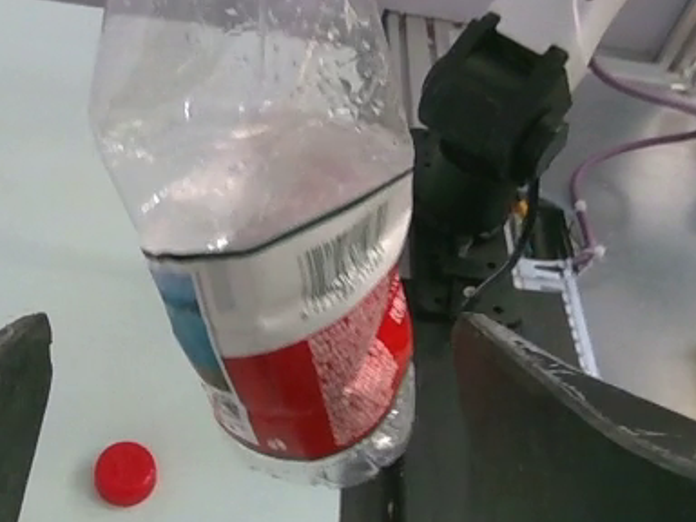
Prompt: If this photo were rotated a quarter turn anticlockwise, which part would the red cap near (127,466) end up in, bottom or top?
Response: bottom

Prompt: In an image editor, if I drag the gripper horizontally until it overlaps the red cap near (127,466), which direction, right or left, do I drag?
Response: left

